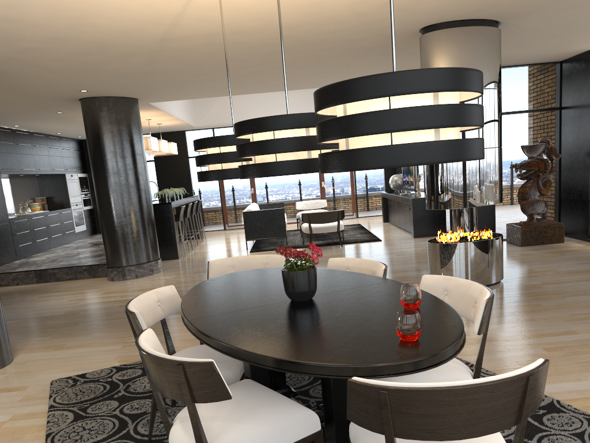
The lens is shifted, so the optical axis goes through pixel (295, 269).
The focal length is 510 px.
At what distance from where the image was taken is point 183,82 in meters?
6.88

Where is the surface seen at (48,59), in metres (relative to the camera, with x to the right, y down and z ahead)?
(-2.45, -2.10, 5.07)

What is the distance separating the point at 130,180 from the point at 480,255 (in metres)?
5.21

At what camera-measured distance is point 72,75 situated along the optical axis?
5.87m

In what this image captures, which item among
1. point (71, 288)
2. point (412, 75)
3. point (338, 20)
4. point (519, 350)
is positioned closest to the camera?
point (412, 75)

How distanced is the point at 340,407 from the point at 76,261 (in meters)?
7.75

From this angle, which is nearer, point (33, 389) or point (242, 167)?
point (242, 167)

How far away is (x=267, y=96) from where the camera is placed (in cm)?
1287

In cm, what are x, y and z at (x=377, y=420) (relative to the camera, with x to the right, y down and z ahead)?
(25, 46, 154)

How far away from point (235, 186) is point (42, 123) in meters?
5.23

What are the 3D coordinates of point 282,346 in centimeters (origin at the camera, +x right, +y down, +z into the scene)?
(-5, 30, 198)

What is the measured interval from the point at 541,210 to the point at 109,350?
21.3 feet

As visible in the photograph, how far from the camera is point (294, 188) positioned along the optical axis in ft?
51.6

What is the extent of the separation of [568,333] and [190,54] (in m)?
4.51

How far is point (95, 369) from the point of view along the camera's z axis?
4131 mm

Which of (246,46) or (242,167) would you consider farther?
(246,46)

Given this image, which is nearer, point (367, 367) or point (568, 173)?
point (367, 367)

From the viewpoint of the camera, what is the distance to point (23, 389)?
385 cm

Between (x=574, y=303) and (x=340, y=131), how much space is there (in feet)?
13.5

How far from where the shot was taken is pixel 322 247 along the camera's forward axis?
939 cm

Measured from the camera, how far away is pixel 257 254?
9337mm

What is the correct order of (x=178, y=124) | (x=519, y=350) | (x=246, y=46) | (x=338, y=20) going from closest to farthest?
(x=519, y=350) → (x=338, y=20) → (x=246, y=46) → (x=178, y=124)

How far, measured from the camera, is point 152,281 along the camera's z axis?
7.60m
